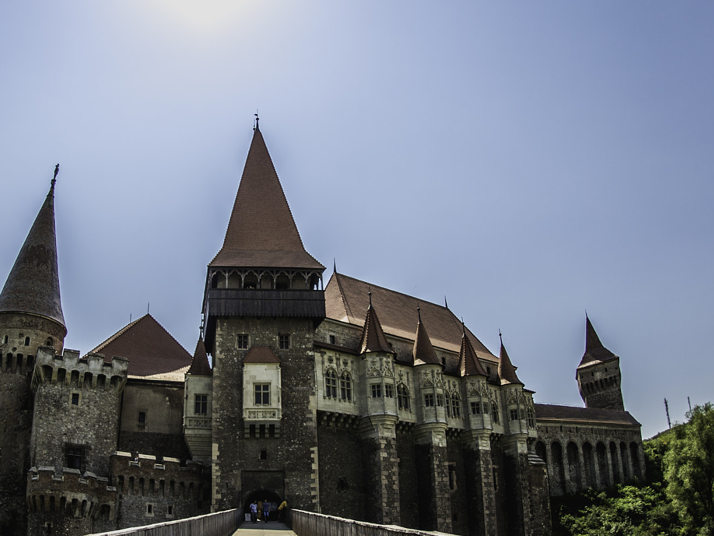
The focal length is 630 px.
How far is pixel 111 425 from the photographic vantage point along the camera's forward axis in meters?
27.6

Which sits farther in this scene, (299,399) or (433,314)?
(433,314)

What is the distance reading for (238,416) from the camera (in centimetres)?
2876

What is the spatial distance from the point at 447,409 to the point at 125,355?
1815 centimetres

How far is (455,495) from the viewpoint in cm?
3471

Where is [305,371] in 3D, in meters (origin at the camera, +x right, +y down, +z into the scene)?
(-2.56, 5.12, 30.28)

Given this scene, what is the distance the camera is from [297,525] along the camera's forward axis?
20477 millimetres

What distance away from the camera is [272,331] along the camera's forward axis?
30.8 meters

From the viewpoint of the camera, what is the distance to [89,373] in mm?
27448

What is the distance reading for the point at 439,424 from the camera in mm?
33806

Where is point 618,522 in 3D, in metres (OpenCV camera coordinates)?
(15.30, 15.34, 39.13)

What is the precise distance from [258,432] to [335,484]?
493 cm

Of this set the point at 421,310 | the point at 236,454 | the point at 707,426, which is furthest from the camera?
the point at 421,310

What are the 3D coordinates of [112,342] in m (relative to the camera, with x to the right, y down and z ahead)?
(-14.00, 4.32, 34.38)

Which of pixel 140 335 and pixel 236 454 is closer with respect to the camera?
pixel 236 454

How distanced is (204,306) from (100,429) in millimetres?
9925

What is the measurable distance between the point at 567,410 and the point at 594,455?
12.0ft

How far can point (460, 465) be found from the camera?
3610 centimetres

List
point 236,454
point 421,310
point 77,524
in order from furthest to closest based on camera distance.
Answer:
point 421,310
point 236,454
point 77,524

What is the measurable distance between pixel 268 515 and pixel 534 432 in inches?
724

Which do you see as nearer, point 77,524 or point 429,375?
point 77,524

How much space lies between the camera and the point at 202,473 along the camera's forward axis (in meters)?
28.2

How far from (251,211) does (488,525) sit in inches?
822
